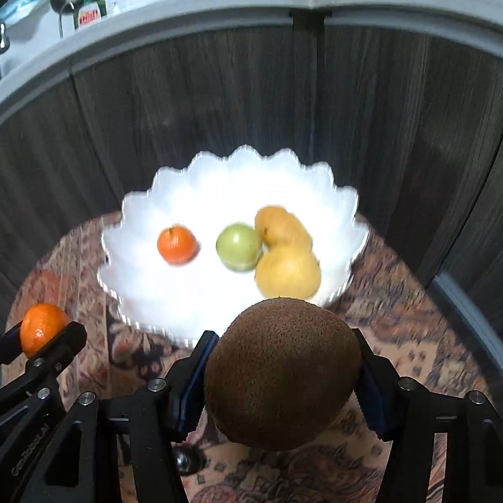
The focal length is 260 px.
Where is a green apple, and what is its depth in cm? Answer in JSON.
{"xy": [239, 247], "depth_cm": 25.0}
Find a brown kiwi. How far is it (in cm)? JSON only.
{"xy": [284, 375], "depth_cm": 7.1}
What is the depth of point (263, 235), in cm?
27.8
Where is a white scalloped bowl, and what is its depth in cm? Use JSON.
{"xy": [194, 180], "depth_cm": 33.0}
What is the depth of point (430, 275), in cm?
35.6
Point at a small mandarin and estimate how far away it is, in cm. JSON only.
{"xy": [177, 245], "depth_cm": 26.8}
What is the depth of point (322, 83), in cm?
40.3
